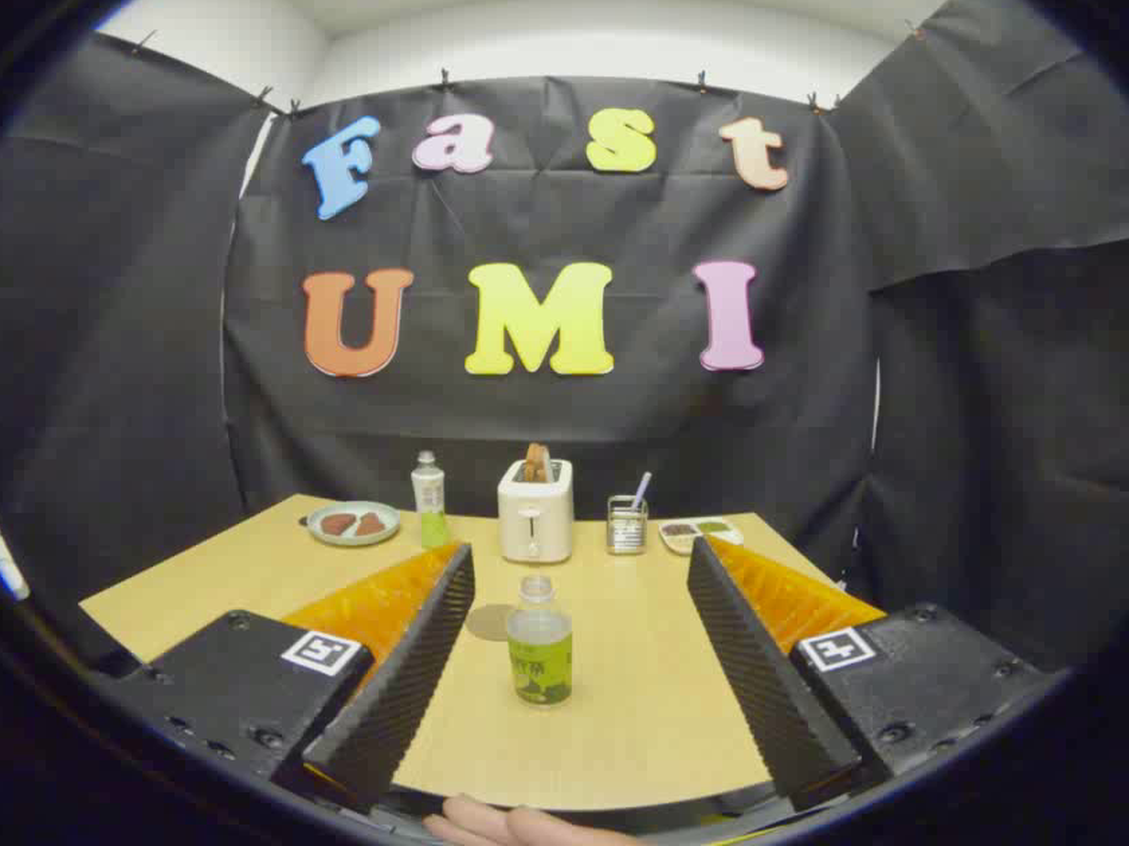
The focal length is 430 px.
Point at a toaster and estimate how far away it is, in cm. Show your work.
Position in the image: (534, 509)
Edge pixels: (498, 510), (572, 510)
Span in the image = 572 - 498 = 74 px
Actual span ≈ 12.9 cm
Distance from the camera = focal length * actual span / span in the image = 430 * 12.9 / 74 = 75.0 cm
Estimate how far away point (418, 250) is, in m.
1.018
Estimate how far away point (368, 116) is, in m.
1.017
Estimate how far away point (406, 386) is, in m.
0.992
